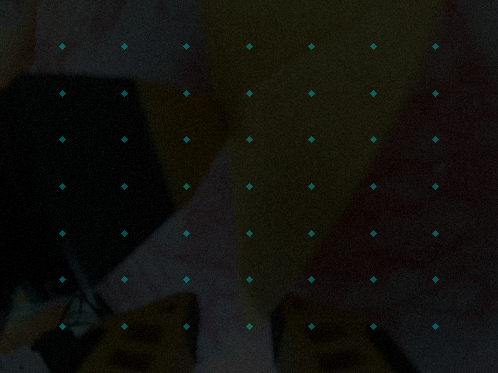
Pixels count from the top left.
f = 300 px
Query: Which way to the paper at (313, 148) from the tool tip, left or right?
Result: right
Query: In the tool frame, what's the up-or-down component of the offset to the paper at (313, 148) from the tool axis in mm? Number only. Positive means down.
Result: -52
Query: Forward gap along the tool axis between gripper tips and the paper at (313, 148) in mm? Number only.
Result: 15
